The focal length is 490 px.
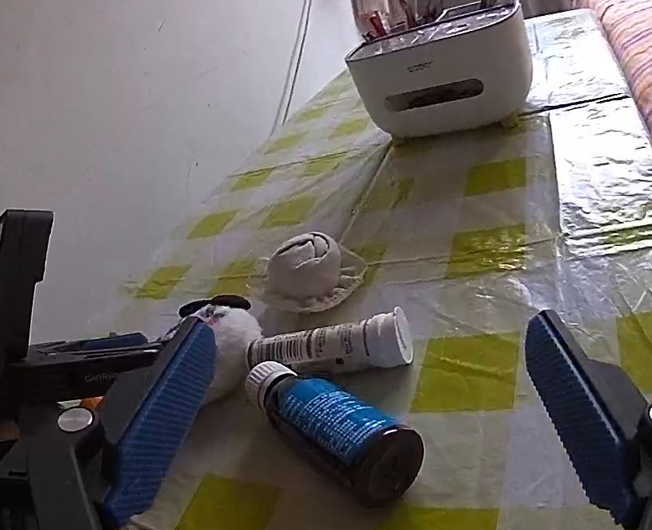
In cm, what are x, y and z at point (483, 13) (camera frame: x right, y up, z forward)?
(17.3, 27.6, 47.1)

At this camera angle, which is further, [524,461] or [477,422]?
[477,422]

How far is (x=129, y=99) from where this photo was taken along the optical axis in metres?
0.802

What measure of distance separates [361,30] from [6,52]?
130.0 centimetres

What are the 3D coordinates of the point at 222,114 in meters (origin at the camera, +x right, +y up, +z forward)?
(-0.229, 0.320, 1.010)

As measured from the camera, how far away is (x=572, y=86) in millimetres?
504

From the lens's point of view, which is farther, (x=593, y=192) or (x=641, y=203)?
(x=593, y=192)

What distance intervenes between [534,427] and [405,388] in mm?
80

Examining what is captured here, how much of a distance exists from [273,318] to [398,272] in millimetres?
103

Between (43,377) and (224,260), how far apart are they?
0.298m

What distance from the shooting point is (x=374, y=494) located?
20.2cm

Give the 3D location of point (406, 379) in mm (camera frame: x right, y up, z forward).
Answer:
(45, -67, 276)

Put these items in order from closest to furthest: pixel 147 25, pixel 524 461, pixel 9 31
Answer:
pixel 524 461, pixel 9 31, pixel 147 25

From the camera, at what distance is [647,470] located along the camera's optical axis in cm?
6.5

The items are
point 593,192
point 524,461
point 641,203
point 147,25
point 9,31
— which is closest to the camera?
point 524,461

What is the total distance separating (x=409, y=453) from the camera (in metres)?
0.209

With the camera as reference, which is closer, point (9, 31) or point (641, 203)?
point (641, 203)

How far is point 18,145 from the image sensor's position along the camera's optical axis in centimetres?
62.2

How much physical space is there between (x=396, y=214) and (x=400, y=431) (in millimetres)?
262

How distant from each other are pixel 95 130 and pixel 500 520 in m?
0.799

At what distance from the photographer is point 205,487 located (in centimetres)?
26.3

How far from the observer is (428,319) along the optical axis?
309mm

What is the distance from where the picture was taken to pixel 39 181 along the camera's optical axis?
0.657 m
